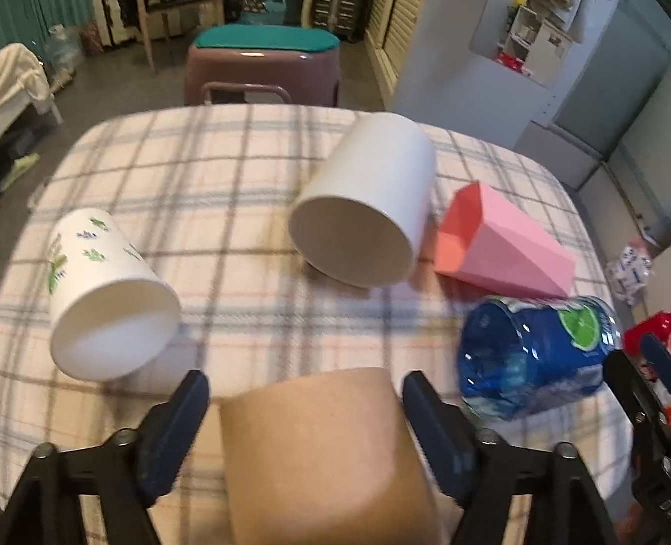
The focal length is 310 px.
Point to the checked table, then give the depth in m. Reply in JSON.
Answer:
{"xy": [216, 172], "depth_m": 0.219}

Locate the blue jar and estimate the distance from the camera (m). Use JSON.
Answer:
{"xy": [532, 358], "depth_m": 0.117}

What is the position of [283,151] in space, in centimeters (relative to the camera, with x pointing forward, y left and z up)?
(24.1, 4.1, 10.2)

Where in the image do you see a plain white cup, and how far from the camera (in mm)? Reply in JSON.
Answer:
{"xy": [366, 207], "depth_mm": 133}

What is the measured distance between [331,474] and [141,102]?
160.8 centimetres

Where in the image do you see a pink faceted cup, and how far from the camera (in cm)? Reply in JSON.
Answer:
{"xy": [501, 247], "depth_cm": 15.9}

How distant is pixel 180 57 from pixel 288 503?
2.109 meters

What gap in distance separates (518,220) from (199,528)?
0.251 metres

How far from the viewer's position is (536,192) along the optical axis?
28.6 cm

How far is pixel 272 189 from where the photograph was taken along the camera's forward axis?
0.218m

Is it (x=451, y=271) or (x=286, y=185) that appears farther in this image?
(x=286, y=185)

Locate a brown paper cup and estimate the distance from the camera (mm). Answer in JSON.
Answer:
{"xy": [326, 473], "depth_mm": 73}

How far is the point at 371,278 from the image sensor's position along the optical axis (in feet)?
0.573

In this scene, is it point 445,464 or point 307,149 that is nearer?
point 445,464

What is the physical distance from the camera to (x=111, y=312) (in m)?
0.106

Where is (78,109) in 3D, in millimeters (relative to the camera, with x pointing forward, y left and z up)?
(1039, 1326, 922)

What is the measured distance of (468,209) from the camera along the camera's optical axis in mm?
184

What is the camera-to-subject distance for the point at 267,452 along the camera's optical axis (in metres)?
0.078

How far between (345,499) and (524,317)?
0.112 metres

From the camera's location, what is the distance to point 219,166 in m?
0.223

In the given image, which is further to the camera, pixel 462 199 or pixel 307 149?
pixel 307 149

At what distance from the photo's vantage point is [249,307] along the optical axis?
0.564ft
